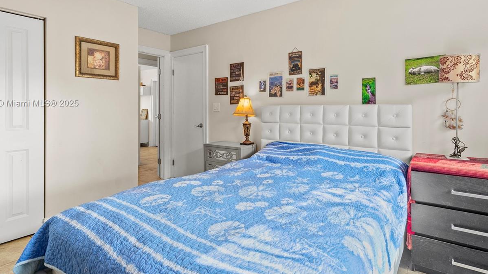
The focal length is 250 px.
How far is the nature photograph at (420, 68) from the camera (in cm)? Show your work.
Opposite edges: (404, 70), (439, 70)
Actual size ≈ 31.0 cm
Apparent size = 439 − 404 = 35 px
Depth = focal length × actual size ÷ apparent size = 250 × 31.0 ÷ 35 = 221.4 cm
